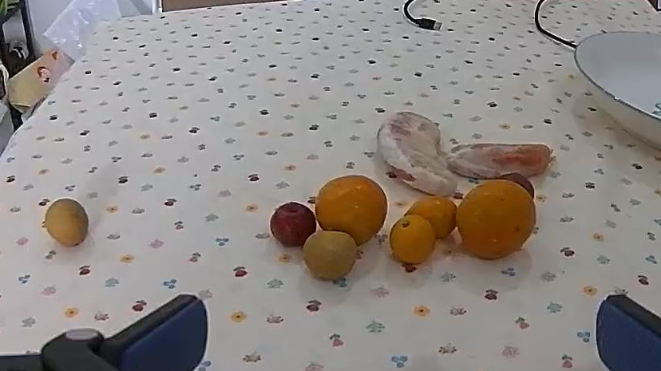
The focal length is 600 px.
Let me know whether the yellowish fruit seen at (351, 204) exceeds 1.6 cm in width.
Yes
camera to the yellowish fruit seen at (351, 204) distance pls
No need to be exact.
I'd estimate 32 cm.
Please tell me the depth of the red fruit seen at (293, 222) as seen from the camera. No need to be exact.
Looks like 32 cm.
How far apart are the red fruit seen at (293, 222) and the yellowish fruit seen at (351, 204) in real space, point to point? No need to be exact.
Roughly 3 cm.
